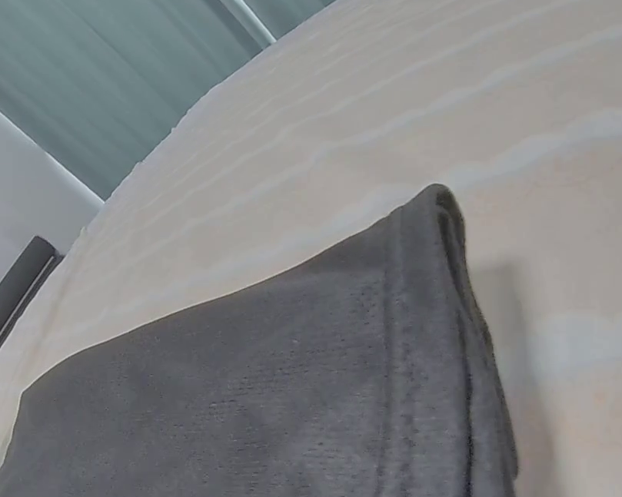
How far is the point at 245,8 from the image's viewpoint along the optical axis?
1.469 meters

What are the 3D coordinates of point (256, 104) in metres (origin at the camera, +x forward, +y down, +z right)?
(0.535, -0.195, -0.071)

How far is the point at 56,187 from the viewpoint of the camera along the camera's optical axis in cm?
223.7

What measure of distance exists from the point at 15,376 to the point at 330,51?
584 mm

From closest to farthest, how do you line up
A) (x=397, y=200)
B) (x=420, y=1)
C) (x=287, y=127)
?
(x=397, y=200), (x=287, y=127), (x=420, y=1)

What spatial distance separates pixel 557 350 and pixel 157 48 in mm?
1954

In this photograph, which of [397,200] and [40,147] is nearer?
[397,200]

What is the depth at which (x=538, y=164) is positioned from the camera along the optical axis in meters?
0.128

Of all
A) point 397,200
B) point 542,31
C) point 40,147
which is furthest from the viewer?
point 40,147

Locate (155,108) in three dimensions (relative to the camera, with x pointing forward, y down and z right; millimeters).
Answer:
(1885, -707, -747)

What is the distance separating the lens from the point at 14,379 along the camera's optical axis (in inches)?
16.97

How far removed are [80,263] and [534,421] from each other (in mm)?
736

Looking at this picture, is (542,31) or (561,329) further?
(542,31)

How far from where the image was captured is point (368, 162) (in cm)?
20.4

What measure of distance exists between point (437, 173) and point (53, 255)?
8.112ft

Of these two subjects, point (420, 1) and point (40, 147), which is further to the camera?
point (40, 147)

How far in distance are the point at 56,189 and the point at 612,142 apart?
2717 millimetres

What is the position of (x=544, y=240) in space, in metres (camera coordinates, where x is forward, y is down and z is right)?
(0.105, -0.005, 0.066)

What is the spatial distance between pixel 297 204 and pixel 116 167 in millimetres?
2337

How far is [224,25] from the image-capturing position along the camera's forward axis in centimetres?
153.6

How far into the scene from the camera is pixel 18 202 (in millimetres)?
2059

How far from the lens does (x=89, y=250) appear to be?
0.662 meters

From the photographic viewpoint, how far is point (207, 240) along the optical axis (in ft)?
0.912
